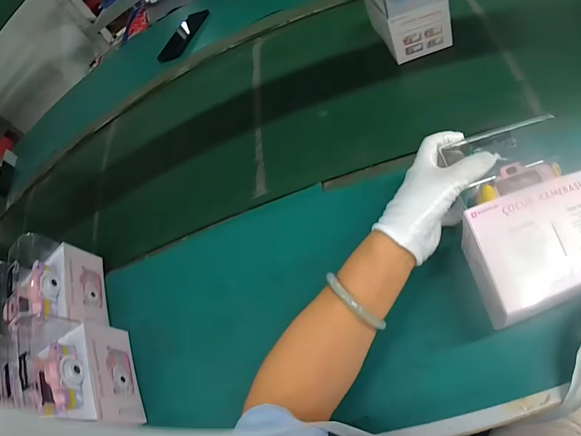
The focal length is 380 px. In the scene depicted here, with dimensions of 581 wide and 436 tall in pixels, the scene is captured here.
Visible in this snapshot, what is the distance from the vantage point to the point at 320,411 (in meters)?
0.319

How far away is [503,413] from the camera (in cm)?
30.1

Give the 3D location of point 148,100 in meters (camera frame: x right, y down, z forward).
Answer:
(-0.330, -0.254, 0.776)

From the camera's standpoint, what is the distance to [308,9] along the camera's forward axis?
0.733 m

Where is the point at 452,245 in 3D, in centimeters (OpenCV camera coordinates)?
(17.6, 3.0, 38.9)

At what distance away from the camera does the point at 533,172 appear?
0.319m

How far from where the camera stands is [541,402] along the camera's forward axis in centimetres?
28.8

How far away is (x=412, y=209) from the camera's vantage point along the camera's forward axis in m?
0.314

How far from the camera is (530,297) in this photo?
256 mm

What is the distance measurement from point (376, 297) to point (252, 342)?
205 millimetres

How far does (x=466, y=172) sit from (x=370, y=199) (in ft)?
0.571

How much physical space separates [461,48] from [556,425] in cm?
62.6

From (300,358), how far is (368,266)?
0.101 meters

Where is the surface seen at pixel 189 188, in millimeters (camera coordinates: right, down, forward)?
(-169, -49, 617)

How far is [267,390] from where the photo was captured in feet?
1.059

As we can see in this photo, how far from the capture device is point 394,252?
1.015ft
